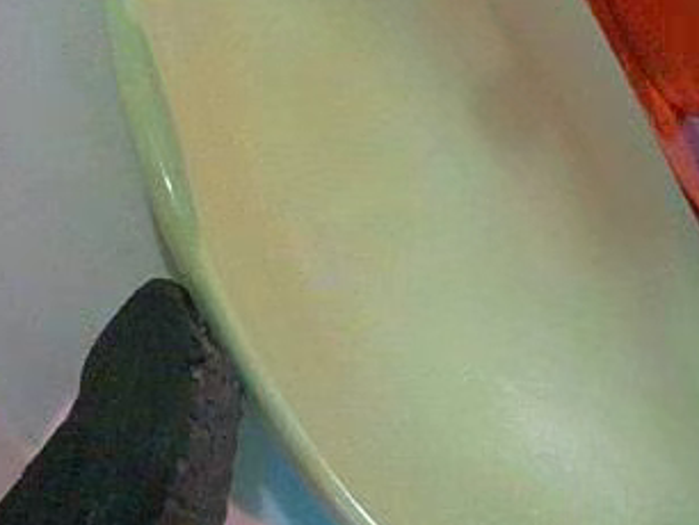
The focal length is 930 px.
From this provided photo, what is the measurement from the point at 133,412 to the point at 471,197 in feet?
0.43

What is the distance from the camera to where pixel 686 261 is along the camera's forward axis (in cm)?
27.6

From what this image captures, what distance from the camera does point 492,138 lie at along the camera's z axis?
21.8cm

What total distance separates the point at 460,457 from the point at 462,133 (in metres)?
0.08

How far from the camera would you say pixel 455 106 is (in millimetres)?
209

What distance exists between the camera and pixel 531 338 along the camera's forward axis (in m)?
0.19

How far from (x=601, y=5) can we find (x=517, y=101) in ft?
0.41

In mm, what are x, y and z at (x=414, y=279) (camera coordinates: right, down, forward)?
(12, 4, 169)

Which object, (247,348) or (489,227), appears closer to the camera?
(247,348)

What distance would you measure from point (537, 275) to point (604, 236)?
47 millimetres

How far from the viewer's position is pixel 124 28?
0.392 feet

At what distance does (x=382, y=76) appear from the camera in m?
0.19

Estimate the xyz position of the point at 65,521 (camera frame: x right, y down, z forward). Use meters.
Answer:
(-0.020, 0.019, 0.067)

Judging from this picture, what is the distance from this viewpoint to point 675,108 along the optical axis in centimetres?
36.6

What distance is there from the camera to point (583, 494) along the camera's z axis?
0.18m

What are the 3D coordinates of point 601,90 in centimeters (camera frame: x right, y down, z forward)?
(7.8, -5.2, 28.3)

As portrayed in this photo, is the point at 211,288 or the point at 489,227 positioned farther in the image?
the point at 489,227

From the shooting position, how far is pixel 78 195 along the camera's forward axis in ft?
0.42

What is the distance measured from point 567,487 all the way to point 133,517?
0.429ft
